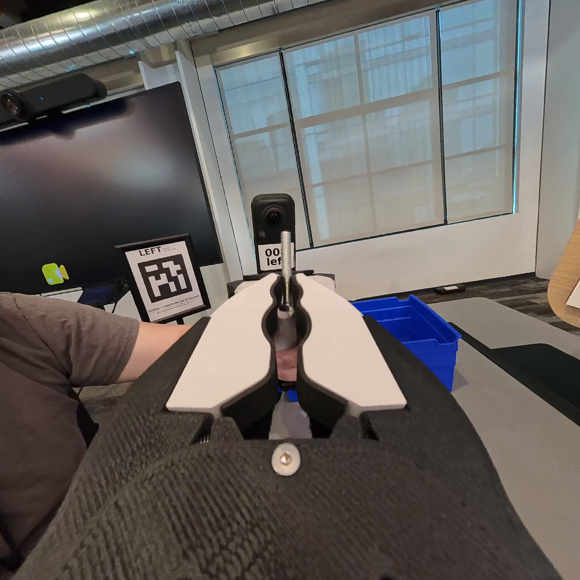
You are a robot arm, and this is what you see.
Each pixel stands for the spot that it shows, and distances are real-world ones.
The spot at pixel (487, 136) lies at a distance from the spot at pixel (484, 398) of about 332 centimeters.
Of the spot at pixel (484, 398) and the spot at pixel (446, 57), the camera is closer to the spot at pixel (484, 398).
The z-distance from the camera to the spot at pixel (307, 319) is 9 centimeters.
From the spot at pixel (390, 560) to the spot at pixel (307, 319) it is 7 centimeters.
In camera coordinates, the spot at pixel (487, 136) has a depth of 254 centimeters.
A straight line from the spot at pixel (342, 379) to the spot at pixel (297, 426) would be 36 centimeters long.
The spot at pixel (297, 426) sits 38 centimeters from the camera.
